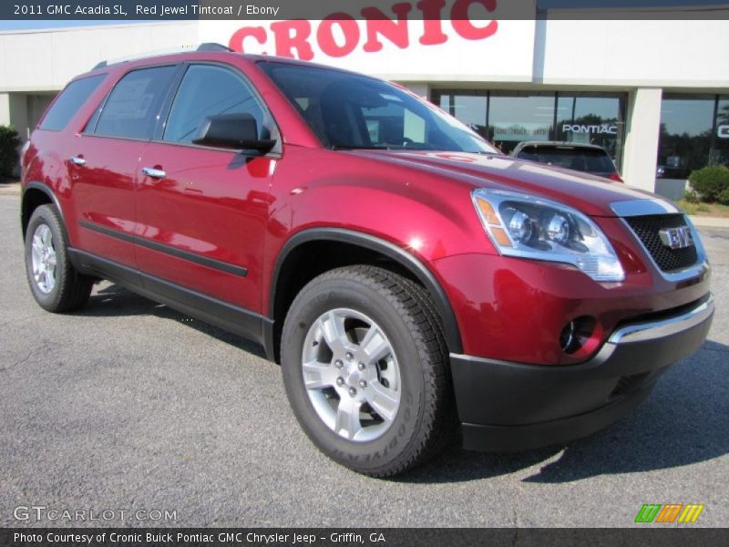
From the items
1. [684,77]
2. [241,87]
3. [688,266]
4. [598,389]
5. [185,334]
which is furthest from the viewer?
[684,77]

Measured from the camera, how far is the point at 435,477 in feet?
8.30

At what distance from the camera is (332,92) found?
332 cm

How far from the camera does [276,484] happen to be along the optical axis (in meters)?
2.45

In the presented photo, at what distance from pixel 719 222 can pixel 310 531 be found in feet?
45.8

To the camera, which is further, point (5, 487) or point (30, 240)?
point (30, 240)

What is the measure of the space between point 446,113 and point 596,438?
2392 mm

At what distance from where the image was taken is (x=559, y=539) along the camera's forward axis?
216 cm

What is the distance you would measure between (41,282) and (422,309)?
12.5ft

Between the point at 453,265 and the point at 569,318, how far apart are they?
44 cm

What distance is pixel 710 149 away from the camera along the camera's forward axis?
714 inches

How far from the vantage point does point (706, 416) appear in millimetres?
3191

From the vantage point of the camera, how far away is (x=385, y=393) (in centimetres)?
240

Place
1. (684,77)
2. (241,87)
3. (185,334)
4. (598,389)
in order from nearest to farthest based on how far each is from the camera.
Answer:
(598,389), (241,87), (185,334), (684,77)

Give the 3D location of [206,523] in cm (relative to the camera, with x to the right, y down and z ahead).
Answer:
(-58, 92, 219)

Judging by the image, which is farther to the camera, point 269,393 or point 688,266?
point 269,393

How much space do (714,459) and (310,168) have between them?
228 centimetres

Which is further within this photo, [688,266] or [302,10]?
[302,10]

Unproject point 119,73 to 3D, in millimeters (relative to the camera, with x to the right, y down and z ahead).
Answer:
(-1719, -1406, 4207)

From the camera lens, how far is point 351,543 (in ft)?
6.91

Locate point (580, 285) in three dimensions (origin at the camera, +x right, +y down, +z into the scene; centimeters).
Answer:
(74, 4, 206)

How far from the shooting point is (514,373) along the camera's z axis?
6.82ft

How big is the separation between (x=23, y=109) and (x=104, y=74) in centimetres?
2100
